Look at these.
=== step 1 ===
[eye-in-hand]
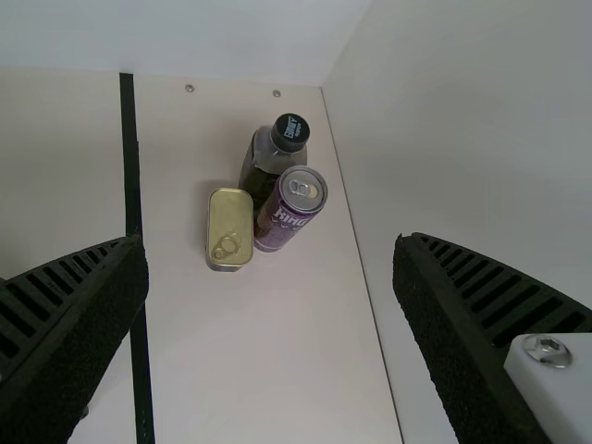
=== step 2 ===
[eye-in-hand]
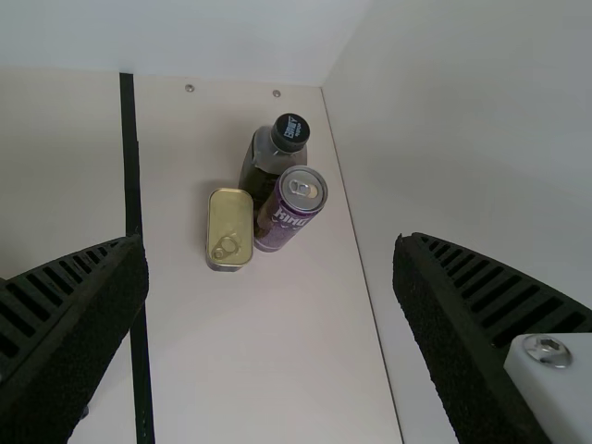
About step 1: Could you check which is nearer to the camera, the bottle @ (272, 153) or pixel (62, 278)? pixel (62, 278)
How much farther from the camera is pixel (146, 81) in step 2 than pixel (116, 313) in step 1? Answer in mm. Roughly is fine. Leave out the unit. 447
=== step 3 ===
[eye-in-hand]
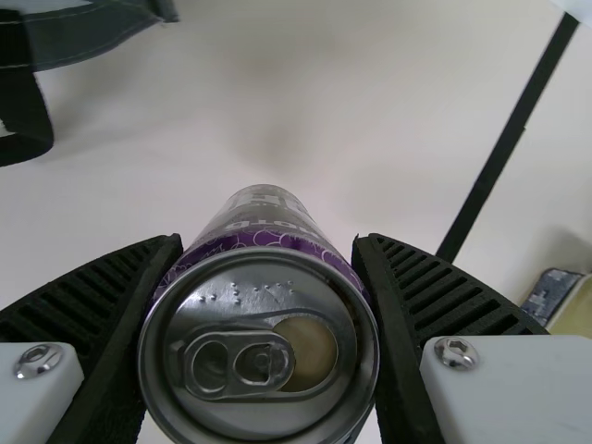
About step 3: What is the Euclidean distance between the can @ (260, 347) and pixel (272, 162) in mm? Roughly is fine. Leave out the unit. 258
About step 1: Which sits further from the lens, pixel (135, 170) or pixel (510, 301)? pixel (135, 170)
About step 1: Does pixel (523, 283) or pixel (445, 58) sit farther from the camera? pixel (445, 58)
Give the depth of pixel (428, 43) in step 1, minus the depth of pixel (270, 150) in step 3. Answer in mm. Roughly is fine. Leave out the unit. 80
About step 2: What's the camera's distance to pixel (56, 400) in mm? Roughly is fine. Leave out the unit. 65
